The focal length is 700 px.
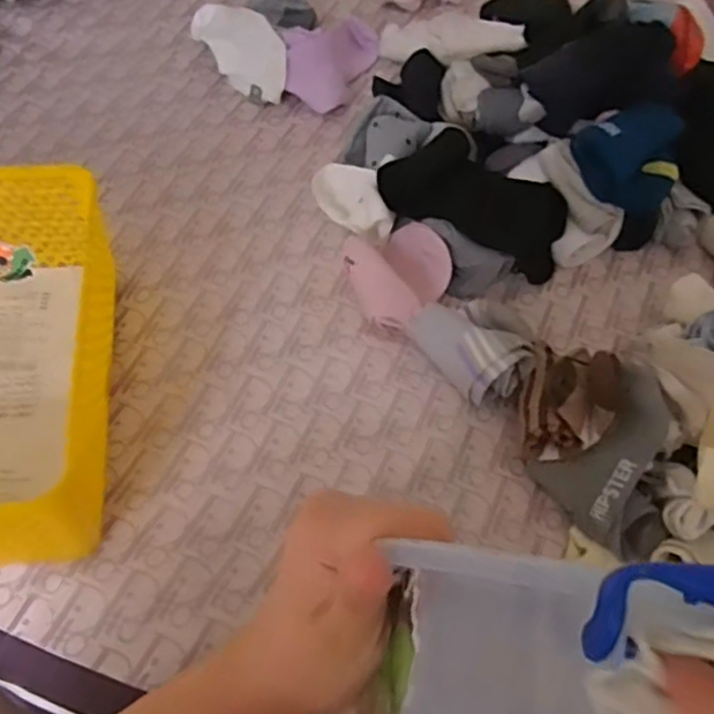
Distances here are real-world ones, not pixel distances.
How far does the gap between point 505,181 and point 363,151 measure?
0.454 feet

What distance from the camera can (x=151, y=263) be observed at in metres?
0.621

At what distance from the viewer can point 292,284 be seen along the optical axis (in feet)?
2.009

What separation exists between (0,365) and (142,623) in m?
0.241

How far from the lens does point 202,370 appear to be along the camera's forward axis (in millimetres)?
567

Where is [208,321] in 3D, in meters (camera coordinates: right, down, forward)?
(-0.126, -0.030, 0.591)

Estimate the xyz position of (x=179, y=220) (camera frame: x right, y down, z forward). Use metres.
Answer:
(-0.166, -0.127, 0.650)

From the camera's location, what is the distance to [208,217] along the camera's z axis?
2.136 ft

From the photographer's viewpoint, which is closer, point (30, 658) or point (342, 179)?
point (30, 658)

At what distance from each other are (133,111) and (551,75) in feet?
1.356

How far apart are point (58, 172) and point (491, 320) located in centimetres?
35.9

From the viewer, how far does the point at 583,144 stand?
0.579 m

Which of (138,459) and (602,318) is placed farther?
(602,318)

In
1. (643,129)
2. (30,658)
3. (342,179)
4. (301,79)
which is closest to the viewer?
(30,658)

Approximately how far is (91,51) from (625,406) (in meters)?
0.655

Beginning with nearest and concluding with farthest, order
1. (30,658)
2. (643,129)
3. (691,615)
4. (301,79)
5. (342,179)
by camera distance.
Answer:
(691,615) < (30,658) < (643,129) < (342,179) < (301,79)

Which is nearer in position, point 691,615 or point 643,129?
point 691,615

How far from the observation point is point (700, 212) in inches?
25.13

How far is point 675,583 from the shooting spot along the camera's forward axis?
19.1cm

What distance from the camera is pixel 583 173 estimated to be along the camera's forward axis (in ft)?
1.906

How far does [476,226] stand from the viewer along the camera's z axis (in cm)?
64.0

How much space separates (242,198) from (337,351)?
7.36 inches

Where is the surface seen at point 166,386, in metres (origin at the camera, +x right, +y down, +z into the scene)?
(-0.154, 0.024, 0.559)
